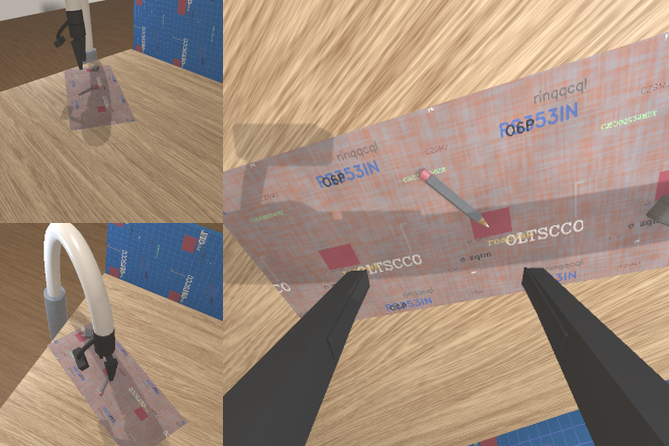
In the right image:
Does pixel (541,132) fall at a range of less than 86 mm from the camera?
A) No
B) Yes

A)

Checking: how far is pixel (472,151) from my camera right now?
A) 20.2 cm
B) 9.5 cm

A)

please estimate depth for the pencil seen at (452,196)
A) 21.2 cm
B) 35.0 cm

A)

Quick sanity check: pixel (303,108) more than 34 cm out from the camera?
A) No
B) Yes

A)

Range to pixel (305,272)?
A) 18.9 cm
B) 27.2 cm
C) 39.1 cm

B)

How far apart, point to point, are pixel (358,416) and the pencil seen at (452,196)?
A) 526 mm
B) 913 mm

A)

